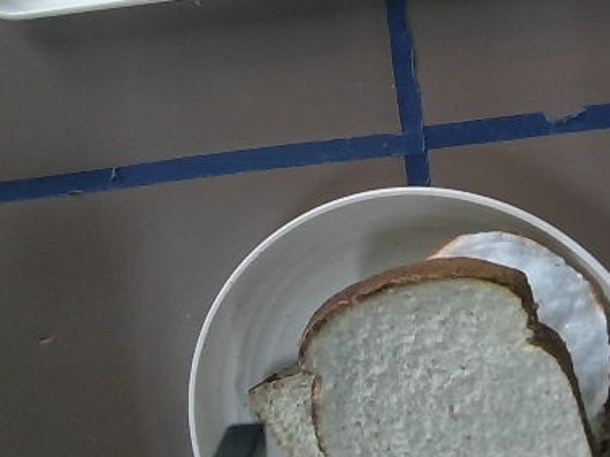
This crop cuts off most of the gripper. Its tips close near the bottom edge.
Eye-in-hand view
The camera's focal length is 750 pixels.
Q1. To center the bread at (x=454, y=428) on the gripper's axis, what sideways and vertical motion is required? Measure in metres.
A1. Move 0.007 m to the right and 0.044 m down.

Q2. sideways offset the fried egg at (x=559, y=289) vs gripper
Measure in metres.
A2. 0.048 m to the right, approximately.

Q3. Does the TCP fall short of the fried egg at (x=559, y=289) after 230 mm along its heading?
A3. No

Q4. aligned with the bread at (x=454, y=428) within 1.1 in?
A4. No

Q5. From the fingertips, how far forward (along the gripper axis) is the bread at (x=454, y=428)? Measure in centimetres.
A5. About 10.8 cm along the axis.

